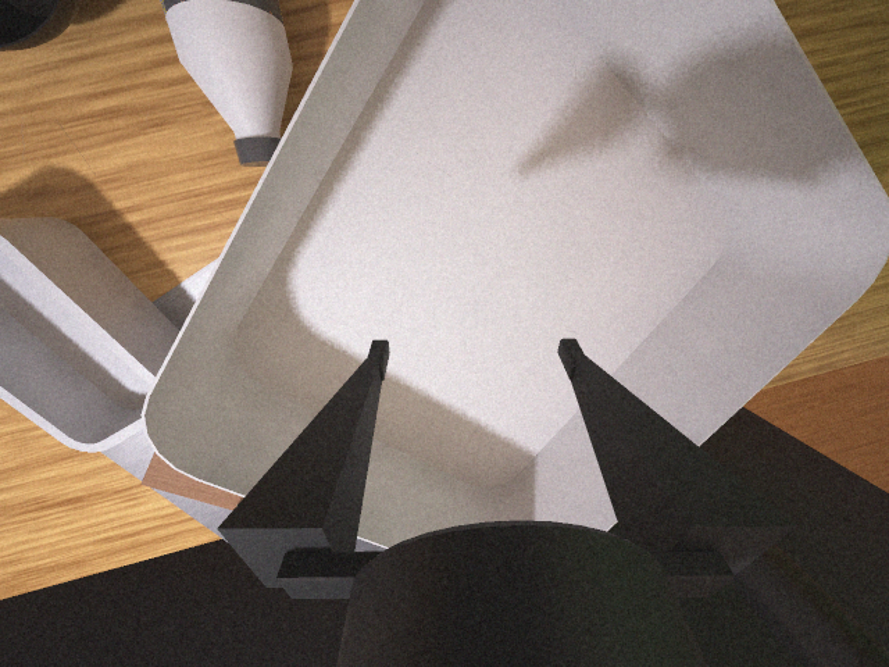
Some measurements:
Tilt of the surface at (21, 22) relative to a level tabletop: 46°
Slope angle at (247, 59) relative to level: 37°
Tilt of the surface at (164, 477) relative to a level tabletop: 0°
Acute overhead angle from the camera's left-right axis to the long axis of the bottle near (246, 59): 85°
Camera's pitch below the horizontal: 67°
